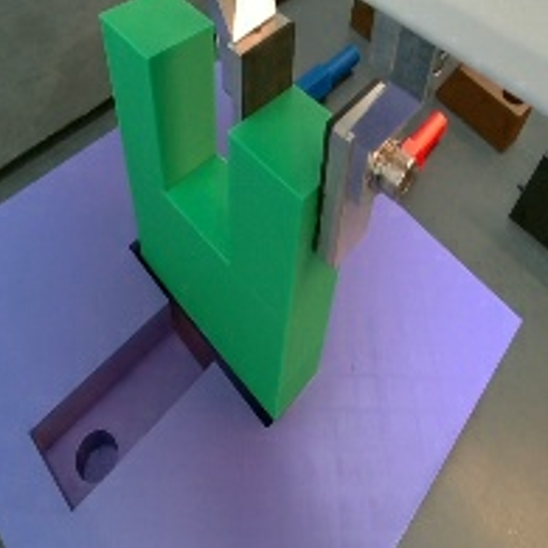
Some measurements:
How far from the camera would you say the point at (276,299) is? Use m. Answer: 0.15 metres
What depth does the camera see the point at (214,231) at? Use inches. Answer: 7 inches
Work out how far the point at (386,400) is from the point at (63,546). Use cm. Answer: 14 centimetres
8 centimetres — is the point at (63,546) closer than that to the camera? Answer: nope
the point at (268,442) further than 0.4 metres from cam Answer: nope
